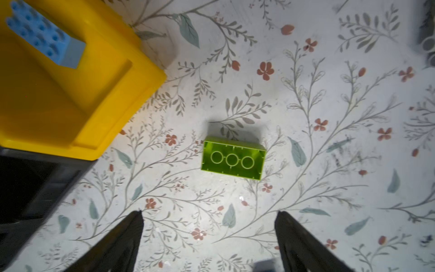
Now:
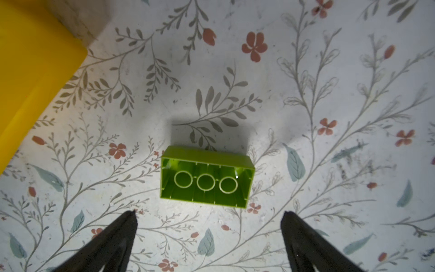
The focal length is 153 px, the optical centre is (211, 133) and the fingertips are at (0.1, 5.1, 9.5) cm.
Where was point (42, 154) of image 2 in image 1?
[122, 141]
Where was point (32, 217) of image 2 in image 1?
[108, 186]
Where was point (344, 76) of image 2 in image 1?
[330, 88]
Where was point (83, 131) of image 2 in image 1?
[150, 125]
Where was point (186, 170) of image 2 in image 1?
[218, 150]
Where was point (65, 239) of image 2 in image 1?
[127, 205]
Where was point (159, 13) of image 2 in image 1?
[205, 52]
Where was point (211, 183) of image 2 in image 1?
[236, 161]
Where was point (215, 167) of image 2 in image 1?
[239, 149]
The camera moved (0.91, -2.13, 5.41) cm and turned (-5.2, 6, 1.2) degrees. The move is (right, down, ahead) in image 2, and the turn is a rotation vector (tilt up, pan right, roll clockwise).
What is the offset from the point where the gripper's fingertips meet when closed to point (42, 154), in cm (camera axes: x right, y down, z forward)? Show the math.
Match in image 1: (122, 141)
Lens distortion: small
With the camera's turn undone = (122, 141) rotated by (5.2, -6, -1.2) degrees = (99, 129)
Parallax in x = 99 - 42 = 57 px
Pixels from centre = 99 - 211 = -112 px
Depth = (focal length × move right - pixels from centre × move ahead) / parallax = (153 × 0.91 - (-112) × 5.41) / 57 = (139.23 - (-605.92)) / 57 = 745.15 / 57 = 13.1 cm
Right of the camera ≈ -14.6 cm
Down from the camera ≈ 1.7 cm
Offset = (right, down, depth) - fingertips = (-14.6, 1.7, 13.1) - (0.1, 5.1, 9.5) = (-14.7, -3.4, 3.6) cm
Between the fingers? no
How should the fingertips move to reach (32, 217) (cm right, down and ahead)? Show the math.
Match in image 1: (108, 186)
Lens distortion: small
With the camera's turn undone = (108, 186) rotated by (5.2, -6, -1.2) degrees = (87, 177)
Parallax in x = 87 - 32 = 55 px
Pixels from centre = 87 - 211 = -124 px
Depth = (focal length × move right - pixels from centre × move ahead) / parallax = (153 × 0.91 - (-124) × 5.41) / 55 = (139.23 - (-670.84)) / 55 = 810.07 / 55 = 14.7 cm
Right of the camera ≈ -17.3 cm
Down from the camera ≈ 7.6 cm
Offset = (right, down, depth) - fingertips = (-17.3, 7.6, 14.7) - (0.1, 5.1, 9.5) = (-17.4, 2.5, 5.2) cm
Between the fingers? no
